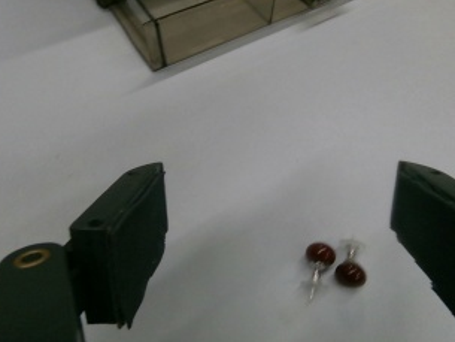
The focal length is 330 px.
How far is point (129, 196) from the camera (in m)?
0.076
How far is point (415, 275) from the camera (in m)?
0.130
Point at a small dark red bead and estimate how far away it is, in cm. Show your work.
Pixel: (349, 274)
Edge pixels: (336, 274), (364, 274)
Apparent span = 364 - 336 = 28 px
Real span ~ 1.1 cm
Distance = focal length * real span / apparent span = 330 * 1.1 / 28 = 13.0 cm
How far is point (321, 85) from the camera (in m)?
0.180
